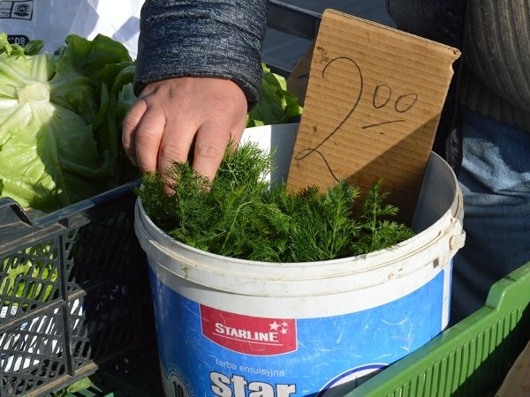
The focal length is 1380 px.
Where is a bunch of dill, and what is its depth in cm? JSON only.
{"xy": [266, 212], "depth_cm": 115.2}
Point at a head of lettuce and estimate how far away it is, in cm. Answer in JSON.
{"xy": [41, 128], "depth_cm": 134.4}
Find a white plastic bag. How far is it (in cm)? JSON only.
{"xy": [60, 3], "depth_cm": 154.8}
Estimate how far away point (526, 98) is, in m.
1.271
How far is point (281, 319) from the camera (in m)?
1.083
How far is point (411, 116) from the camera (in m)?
1.184
